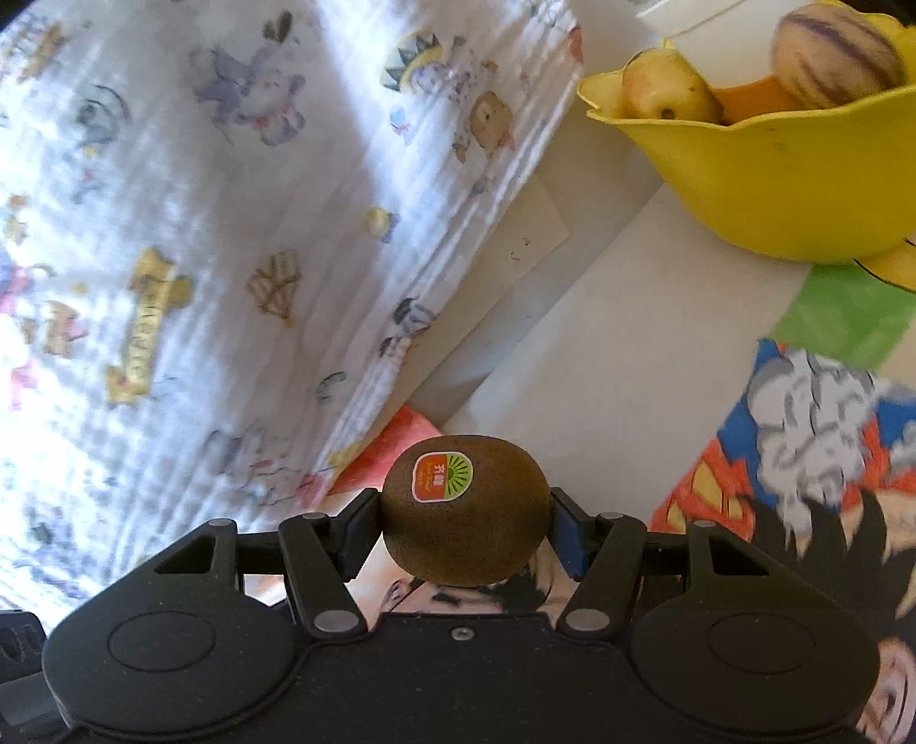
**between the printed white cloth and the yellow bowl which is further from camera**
the printed white cloth

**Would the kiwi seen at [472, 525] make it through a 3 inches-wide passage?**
yep

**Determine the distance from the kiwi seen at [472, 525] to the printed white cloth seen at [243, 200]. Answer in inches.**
6.1 inches

